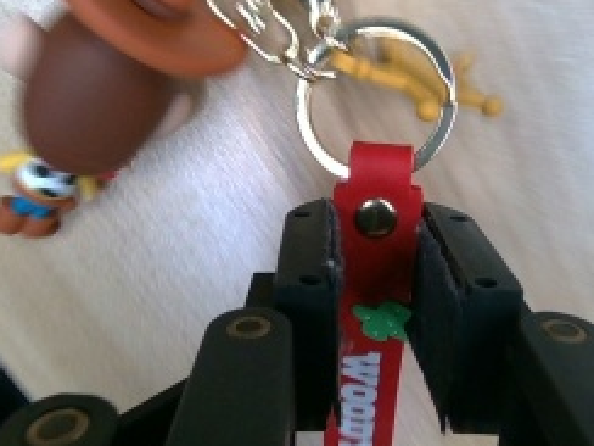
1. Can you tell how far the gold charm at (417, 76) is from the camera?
102 mm.
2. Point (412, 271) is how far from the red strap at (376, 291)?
8 mm.
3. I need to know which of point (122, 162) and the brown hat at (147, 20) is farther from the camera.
Point (122, 162).
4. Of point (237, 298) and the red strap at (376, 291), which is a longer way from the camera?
Point (237, 298).
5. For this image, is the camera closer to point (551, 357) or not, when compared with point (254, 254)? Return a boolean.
True
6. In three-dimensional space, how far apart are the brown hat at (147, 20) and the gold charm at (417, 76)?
52 mm.
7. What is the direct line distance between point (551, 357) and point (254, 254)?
86 mm.
